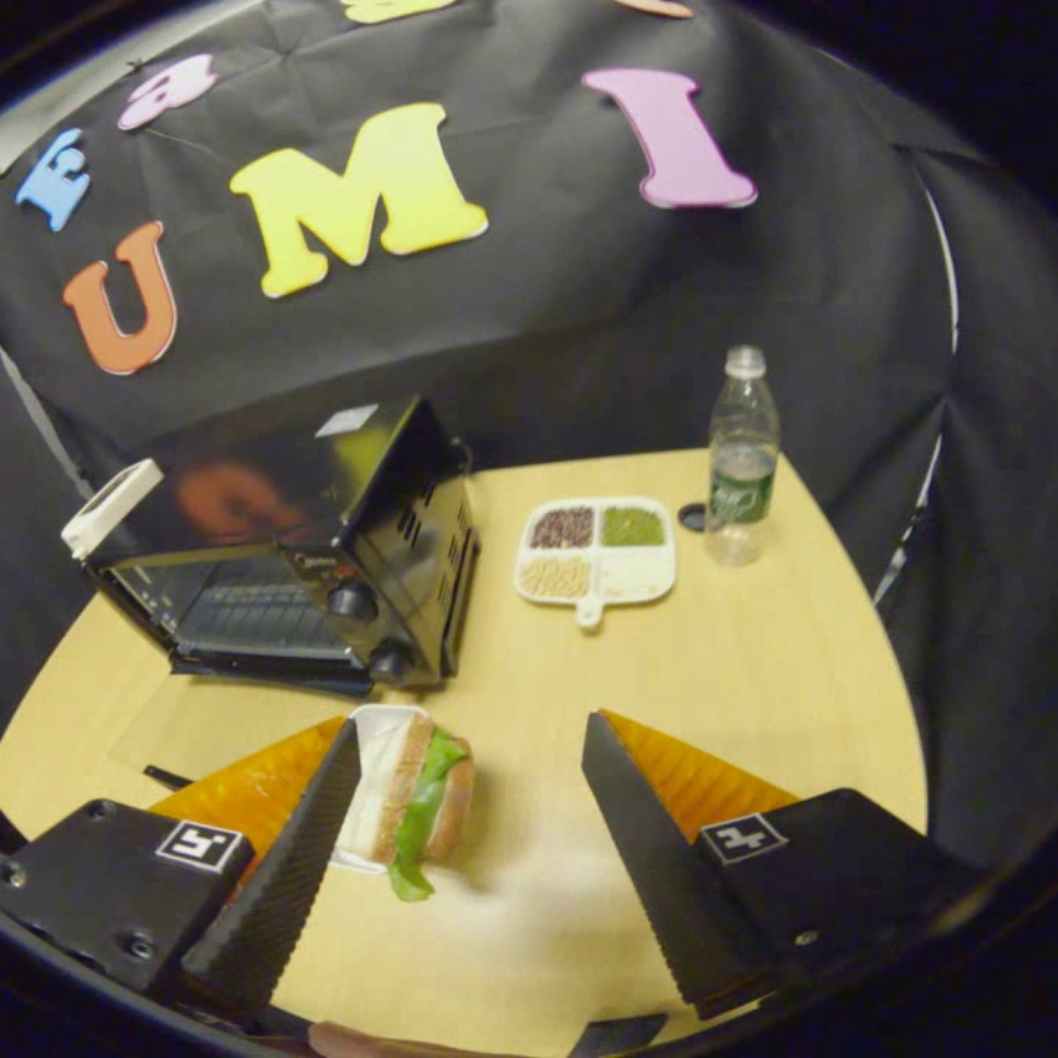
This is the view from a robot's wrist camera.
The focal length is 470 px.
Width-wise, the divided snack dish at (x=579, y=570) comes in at 16.1 cm.
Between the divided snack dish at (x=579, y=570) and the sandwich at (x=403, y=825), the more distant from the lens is the divided snack dish.
